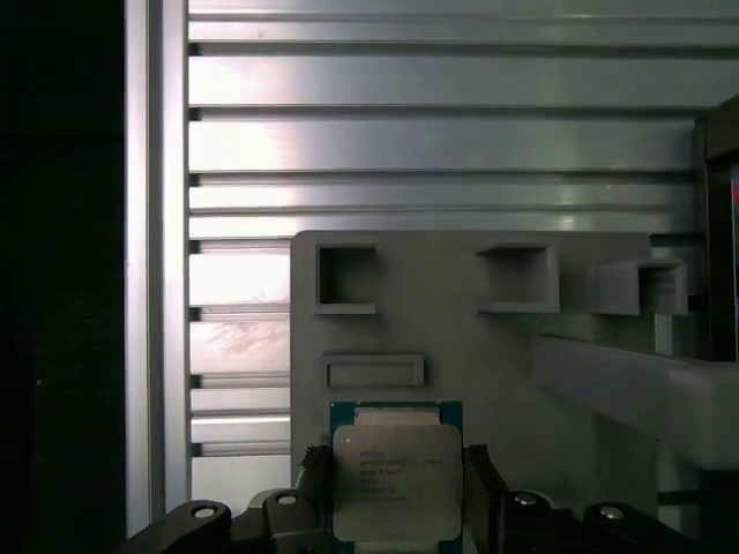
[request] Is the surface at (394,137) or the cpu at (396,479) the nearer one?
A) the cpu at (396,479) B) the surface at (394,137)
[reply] A
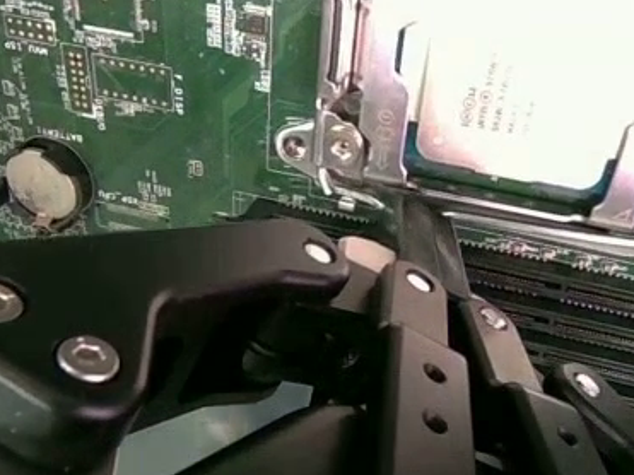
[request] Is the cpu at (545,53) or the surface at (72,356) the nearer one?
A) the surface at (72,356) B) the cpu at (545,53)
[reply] A
